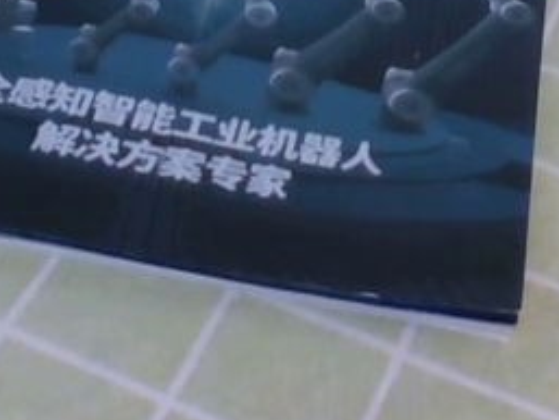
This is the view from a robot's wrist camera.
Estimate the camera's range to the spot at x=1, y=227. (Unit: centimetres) The spot at x=1, y=227 sits about 36.4 centimetres away.
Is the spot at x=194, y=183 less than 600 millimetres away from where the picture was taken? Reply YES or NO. YES
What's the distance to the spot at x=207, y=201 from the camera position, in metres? Maybe 0.373 metres.
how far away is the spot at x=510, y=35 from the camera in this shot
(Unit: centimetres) Close to 42.2 centimetres.
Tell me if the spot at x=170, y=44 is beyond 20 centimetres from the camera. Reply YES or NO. YES
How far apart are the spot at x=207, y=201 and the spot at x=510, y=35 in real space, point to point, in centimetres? I'd say 11.9 centimetres.
